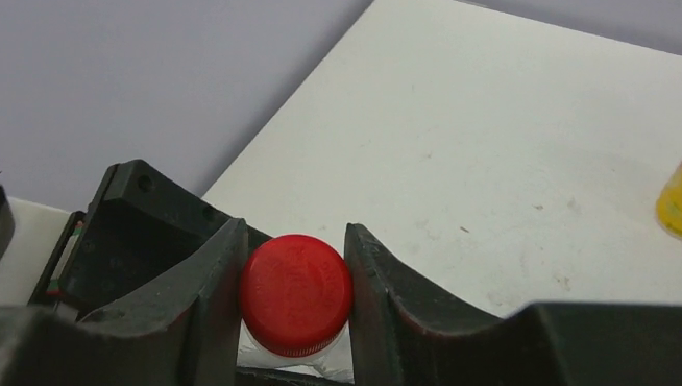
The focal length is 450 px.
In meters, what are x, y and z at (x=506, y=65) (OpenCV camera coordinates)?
(0.248, -0.193, 0.695)

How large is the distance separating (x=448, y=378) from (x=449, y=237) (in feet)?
1.844

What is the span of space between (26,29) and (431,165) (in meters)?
0.535

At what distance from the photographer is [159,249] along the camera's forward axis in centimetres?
20.1

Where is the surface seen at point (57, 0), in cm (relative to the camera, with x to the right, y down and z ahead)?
(-32.3, -22.0, 48.0)

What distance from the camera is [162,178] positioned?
0.639 feet

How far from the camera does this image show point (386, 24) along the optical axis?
81.6cm

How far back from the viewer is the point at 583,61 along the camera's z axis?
65.7 cm

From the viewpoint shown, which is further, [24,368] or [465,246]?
[465,246]

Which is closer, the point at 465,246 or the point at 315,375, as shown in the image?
the point at 315,375

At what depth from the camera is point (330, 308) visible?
0.399ft

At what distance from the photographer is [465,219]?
23.76 inches

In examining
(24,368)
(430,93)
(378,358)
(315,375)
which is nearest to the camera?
(24,368)

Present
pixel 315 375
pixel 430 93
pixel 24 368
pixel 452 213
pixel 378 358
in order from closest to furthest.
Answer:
pixel 24 368, pixel 378 358, pixel 315 375, pixel 452 213, pixel 430 93

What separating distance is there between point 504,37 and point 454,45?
0.076 metres

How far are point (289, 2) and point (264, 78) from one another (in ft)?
0.431

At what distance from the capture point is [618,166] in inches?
22.63

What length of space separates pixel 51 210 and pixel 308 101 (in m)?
0.637

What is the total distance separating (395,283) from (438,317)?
0.063ft

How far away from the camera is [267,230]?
0.692 meters

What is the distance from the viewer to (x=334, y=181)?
2.282 feet

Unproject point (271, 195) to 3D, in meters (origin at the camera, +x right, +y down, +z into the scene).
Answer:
(-0.112, 0.004, 0.720)

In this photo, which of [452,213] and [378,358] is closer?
[378,358]
